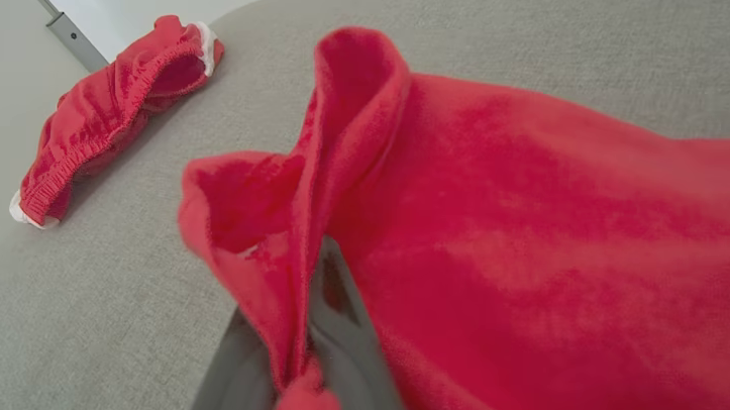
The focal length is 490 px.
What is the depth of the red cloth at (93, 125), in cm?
38.6
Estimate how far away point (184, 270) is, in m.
0.254
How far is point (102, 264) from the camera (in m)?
0.308
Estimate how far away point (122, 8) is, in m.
0.959
